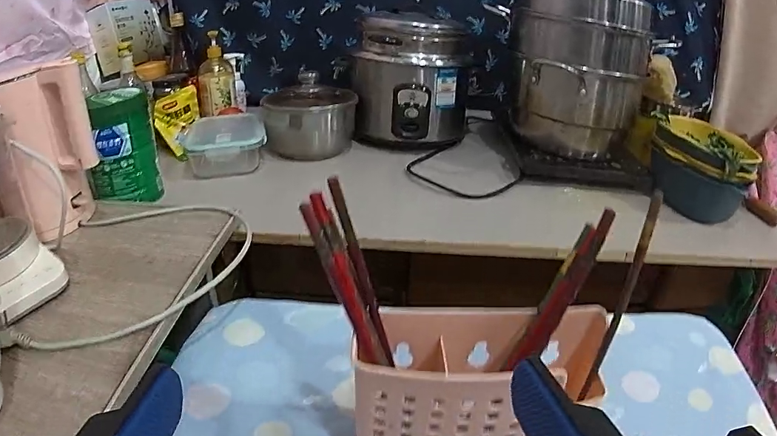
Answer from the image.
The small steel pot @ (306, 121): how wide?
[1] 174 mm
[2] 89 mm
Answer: [1]
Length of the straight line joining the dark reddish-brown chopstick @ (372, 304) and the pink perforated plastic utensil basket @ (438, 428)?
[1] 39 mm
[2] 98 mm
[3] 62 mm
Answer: [2]
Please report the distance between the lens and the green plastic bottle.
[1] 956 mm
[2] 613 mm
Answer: [2]
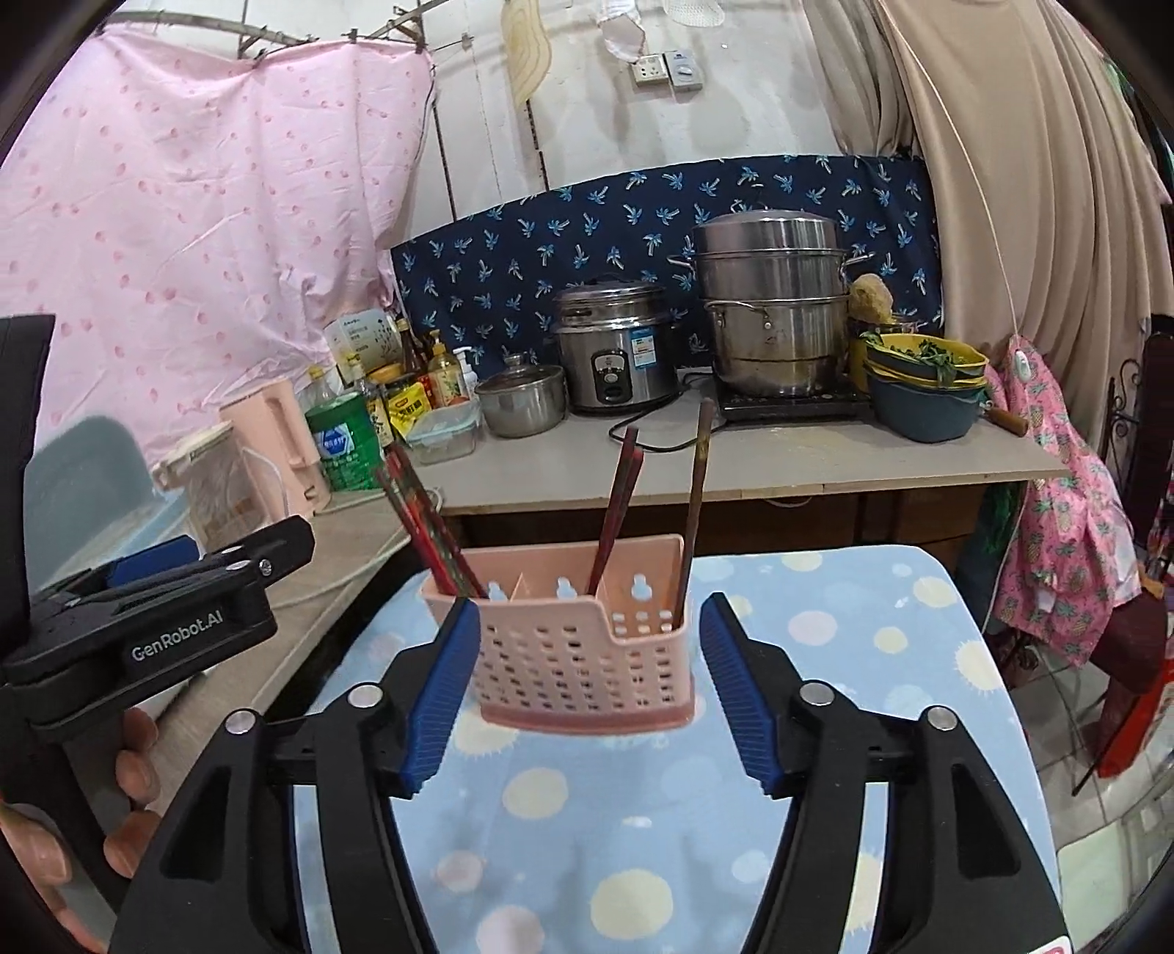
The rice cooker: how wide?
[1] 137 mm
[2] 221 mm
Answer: [2]
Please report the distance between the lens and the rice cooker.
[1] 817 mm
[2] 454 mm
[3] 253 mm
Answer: [1]
